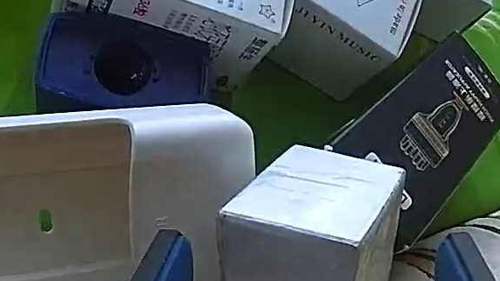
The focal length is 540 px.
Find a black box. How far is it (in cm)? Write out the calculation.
Pixel: (443, 113)
Edge pixels: (388, 94), (462, 178)
Apparent size = sqrt((462 - 388)^2 + (178 - 94)^2) = 112 px
Physical size: about 3.7 cm
Depth = focal length * physical size / apparent size = 540 * 3.7 / 112 = 17.8 cm
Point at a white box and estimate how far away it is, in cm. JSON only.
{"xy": [308, 235], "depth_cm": 11.2}
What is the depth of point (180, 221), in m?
0.126
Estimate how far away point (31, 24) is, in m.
0.160
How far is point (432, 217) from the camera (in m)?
0.158
